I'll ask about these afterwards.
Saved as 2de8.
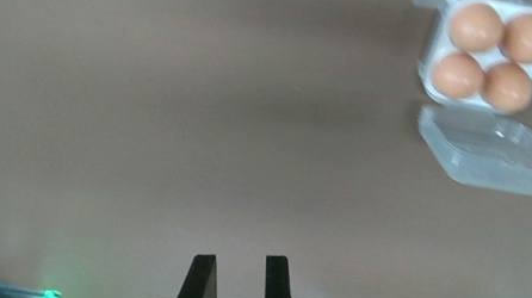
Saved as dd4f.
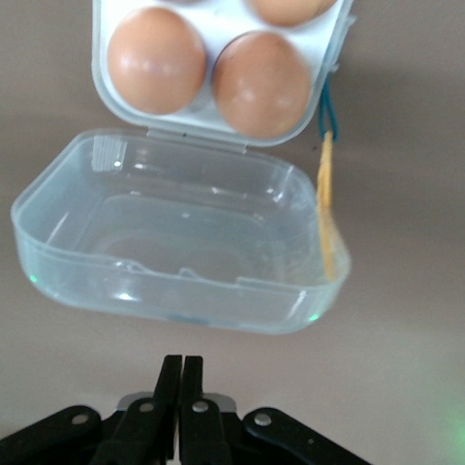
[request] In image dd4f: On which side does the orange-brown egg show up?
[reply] left
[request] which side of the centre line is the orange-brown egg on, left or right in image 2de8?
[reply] right
